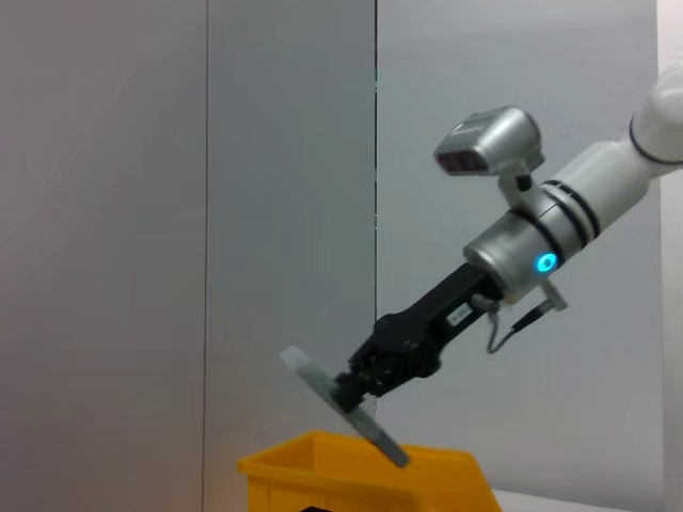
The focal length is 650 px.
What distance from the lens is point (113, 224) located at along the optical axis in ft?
1.829

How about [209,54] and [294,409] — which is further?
[294,409]

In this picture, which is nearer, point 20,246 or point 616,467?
point 20,246

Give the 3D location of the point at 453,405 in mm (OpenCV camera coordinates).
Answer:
(175, 217, 961)

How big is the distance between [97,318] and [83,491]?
14.0 cm

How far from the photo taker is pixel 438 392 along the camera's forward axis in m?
0.970

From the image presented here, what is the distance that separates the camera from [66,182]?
51.6 centimetres

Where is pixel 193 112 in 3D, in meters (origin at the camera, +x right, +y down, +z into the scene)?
(-0.139, -0.145, 0.647)

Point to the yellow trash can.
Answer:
(363,482)

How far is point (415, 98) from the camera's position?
1.001 meters

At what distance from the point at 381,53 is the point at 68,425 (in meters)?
0.736

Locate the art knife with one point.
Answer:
[344, 405]

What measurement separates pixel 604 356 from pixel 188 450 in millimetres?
564

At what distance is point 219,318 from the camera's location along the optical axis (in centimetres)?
68.1

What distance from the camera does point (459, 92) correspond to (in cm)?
97.2

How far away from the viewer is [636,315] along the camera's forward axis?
87.0cm

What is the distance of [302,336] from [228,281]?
16.7cm

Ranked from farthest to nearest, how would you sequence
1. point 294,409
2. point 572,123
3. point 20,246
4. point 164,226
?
point 572,123 → point 294,409 → point 164,226 → point 20,246

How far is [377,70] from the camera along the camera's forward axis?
1.027m
